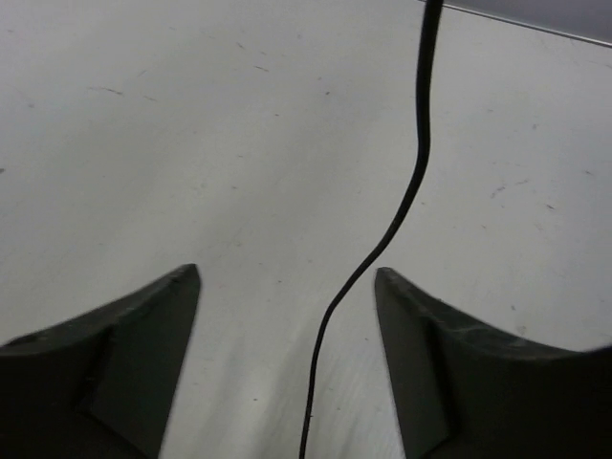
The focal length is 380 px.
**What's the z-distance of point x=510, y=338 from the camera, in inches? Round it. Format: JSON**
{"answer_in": 3}

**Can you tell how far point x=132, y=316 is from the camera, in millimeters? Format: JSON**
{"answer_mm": 94}

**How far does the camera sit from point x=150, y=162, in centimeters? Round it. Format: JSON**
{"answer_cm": 28}

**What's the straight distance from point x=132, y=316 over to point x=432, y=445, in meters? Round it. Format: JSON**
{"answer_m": 0.08}

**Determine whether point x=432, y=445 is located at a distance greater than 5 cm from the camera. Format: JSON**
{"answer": true}

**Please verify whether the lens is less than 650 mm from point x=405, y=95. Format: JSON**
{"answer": true}

